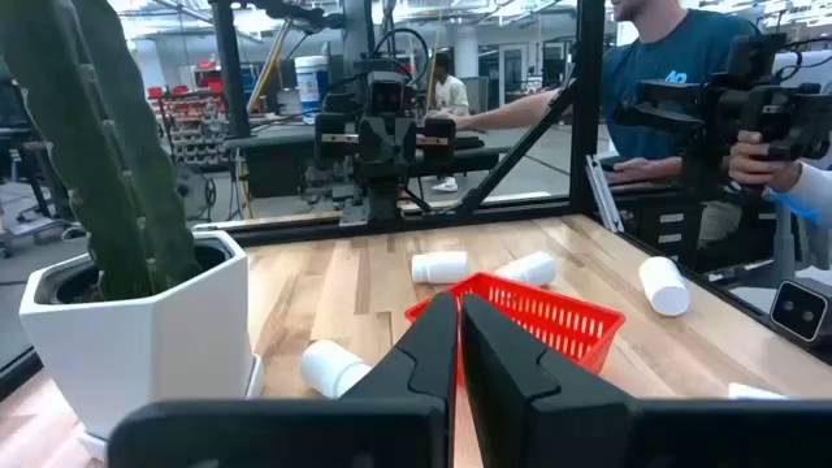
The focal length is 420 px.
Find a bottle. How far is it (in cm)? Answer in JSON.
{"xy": [440, 267], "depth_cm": 51.5}
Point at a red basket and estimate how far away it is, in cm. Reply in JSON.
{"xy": [567, 323], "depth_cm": 37.4}
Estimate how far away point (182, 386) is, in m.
0.287
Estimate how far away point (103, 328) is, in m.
0.252
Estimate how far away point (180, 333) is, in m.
0.272
